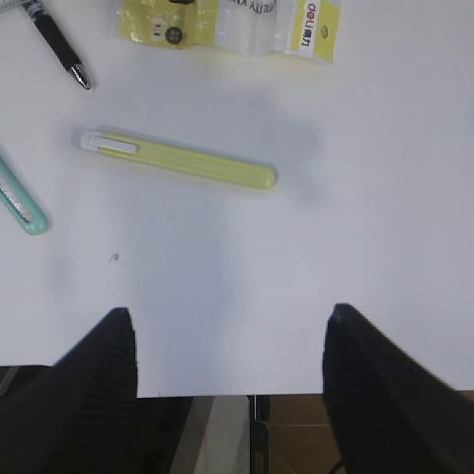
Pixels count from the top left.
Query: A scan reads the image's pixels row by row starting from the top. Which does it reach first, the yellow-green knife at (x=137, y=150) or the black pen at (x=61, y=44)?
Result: the black pen
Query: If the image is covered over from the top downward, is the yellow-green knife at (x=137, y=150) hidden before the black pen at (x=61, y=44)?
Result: no
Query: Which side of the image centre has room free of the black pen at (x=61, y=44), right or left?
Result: right
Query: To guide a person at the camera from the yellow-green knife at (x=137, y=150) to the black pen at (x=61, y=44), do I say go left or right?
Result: left
